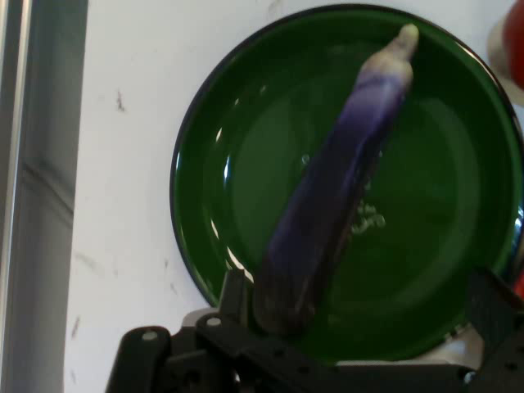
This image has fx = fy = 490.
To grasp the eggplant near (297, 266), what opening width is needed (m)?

0.036 m

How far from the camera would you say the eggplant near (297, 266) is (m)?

0.301 m

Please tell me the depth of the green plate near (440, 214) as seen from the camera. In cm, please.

31.0 cm

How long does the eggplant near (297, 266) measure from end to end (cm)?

19.6 cm

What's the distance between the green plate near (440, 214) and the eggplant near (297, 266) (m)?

0.095 m

